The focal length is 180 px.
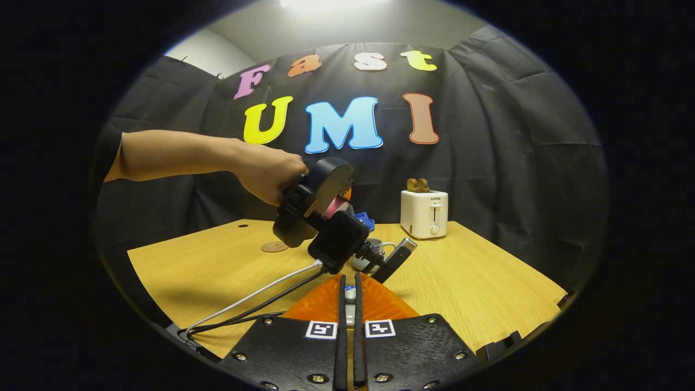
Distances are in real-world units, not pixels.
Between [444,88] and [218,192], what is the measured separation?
145.0cm

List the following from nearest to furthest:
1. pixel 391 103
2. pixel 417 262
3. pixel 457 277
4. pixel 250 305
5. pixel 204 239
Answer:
pixel 250 305 < pixel 457 277 < pixel 417 262 < pixel 204 239 < pixel 391 103

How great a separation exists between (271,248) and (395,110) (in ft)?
2.72

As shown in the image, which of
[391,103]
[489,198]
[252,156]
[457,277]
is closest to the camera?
[252,156]

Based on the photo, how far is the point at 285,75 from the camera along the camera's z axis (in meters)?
0.75

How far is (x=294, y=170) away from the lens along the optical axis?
0.19 m

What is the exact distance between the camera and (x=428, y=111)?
683 millimetres

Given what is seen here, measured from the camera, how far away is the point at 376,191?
75.1cm

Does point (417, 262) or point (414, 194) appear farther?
point (414, 194)

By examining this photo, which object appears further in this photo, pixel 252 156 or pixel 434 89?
pixel 434 89

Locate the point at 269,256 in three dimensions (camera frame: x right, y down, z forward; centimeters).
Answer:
(-21.9, 17.6, 42.3)

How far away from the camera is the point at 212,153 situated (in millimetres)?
147

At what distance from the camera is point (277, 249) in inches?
18.36

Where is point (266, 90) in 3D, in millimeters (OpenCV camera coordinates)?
(-488, -749, 759)

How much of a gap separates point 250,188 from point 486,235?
0.92 meters

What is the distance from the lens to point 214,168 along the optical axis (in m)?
0.16

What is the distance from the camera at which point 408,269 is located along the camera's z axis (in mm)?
334

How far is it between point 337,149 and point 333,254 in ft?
2.13

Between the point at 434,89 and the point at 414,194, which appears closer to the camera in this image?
the point at 414,194

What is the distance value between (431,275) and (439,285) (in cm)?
4.5

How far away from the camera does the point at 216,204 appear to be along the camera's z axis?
808mm

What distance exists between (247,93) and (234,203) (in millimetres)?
801

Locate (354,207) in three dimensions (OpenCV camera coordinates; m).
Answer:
(0.032, 0.035, 0.771)
